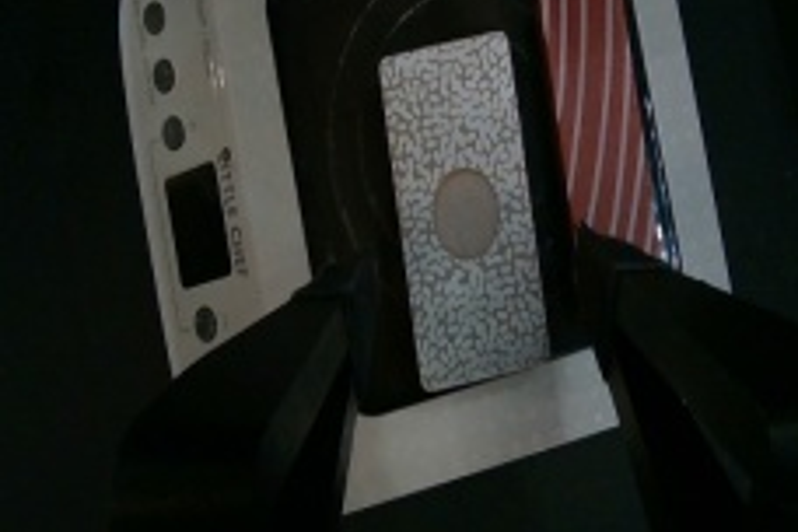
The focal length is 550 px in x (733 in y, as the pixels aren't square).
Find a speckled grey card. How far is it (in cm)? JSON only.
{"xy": [467, 208], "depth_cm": 16.6}
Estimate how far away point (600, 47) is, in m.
0.177
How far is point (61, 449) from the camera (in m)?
0.200
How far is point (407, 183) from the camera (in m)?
0.166
